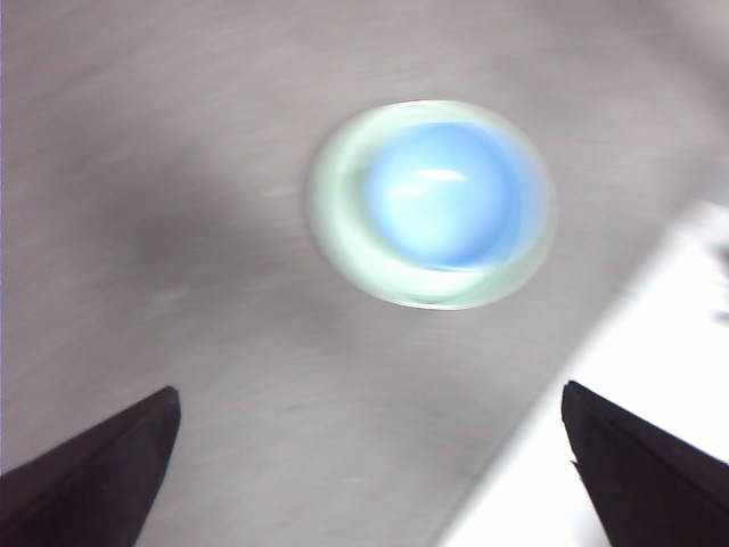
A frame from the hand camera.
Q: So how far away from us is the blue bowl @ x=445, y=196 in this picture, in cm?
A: About 48.7 centimetres
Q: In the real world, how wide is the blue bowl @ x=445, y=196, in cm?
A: About 14.0 centimetres
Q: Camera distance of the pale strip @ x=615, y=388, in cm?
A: About 46.4 centimetres
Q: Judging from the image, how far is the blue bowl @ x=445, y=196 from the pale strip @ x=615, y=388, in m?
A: About 0.230 metres
